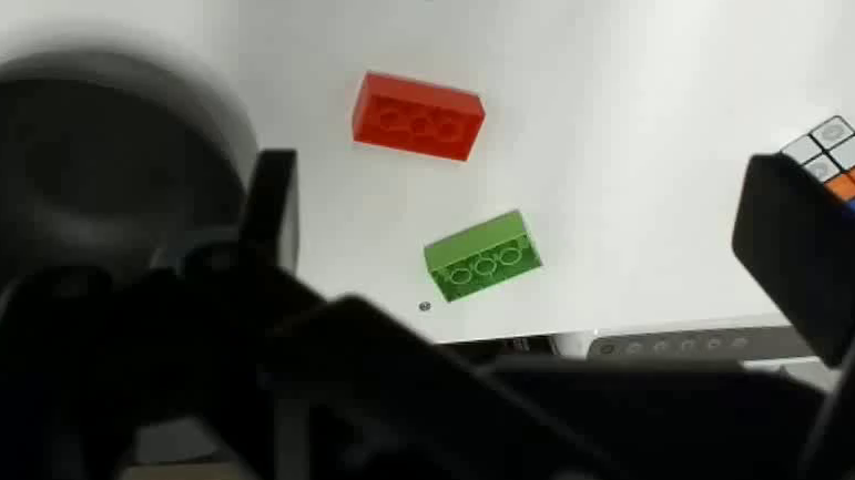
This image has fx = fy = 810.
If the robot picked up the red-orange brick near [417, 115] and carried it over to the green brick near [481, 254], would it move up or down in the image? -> Down
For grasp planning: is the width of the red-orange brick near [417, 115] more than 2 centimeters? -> Yes
